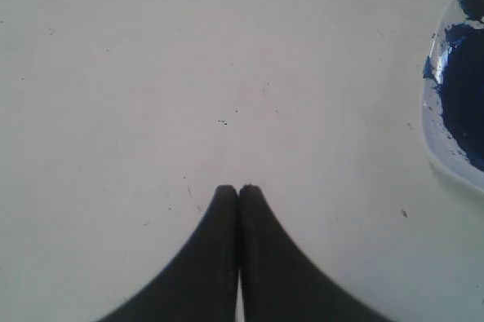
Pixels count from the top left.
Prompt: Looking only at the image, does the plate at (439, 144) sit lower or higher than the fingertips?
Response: The plate at (439, 144) is higher in the image.

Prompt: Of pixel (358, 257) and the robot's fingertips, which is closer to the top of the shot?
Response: The robot's fingertips are nearer the top of the shot than pixel (358, 257).

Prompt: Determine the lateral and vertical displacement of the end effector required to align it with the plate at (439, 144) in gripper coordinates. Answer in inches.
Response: It's 5.5 inches to the right and 1.9 inches down in the gripper's frame.

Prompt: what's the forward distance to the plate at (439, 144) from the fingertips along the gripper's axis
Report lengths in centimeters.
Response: I'd say 15.2 centimeters.

